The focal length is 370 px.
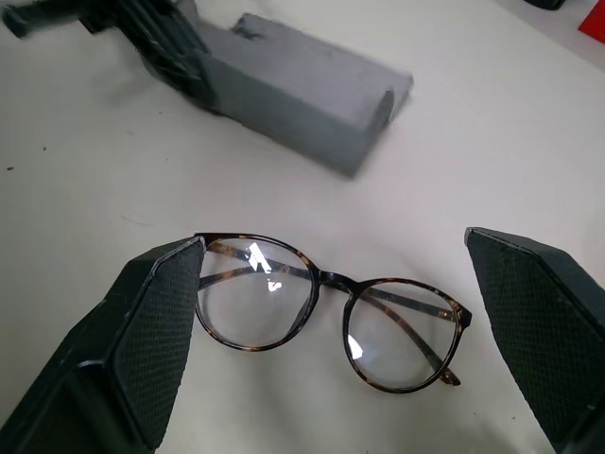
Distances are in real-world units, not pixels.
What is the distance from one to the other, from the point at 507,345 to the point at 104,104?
0.231 metres

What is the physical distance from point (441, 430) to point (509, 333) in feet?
0.259

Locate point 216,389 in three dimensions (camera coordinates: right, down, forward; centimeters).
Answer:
(-3.0, 6.0, 13.7)

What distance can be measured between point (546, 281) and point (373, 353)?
98mm

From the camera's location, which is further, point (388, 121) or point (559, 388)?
point (388, 121)

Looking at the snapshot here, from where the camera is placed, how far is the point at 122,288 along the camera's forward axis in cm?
6.8

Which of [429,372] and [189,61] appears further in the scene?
[189,61]

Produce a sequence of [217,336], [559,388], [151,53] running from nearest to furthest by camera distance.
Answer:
[559,388] → [217,336] → [151,53]

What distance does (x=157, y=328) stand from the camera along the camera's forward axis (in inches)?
2.76

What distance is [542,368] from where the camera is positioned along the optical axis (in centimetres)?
7.1

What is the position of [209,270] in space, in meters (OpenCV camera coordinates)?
(-0.040, 0.020, 0.167)

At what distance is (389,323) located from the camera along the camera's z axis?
0.165 m

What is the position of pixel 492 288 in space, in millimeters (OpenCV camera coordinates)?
(47, 15, 89)

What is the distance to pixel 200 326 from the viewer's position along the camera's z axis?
0.151m

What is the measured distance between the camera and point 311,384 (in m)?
0.144

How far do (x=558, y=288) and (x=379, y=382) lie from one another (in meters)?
0.098

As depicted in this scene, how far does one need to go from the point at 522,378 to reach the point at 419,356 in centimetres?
8.4

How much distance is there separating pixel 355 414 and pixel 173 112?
0.190m

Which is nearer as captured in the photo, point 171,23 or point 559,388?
point 559,388

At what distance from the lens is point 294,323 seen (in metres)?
0.158

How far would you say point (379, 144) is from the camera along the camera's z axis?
0.236 meters

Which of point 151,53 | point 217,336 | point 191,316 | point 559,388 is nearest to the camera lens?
point 559,388

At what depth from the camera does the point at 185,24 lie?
0.208 metres
